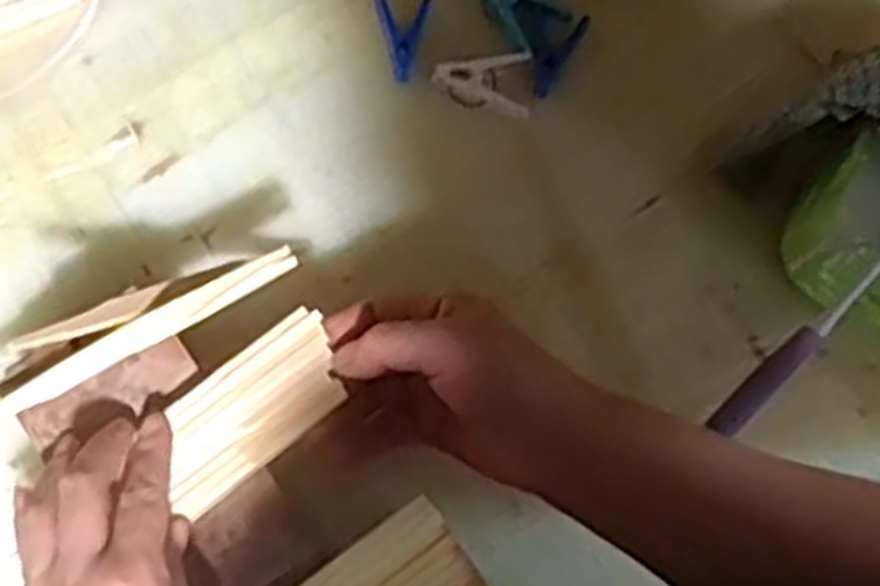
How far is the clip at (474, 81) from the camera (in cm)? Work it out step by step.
Edge pixels: (432, 72), (526, 73)
True span ≈ 5.2 cm
Apparent span = √((526 − 432)² + (73 − 72)²) = 94 px
Focal length ≈ 1080 px
Depth = focal length × true span / apparent span = 1080 × 5.2 / 94 = 59.7 cm
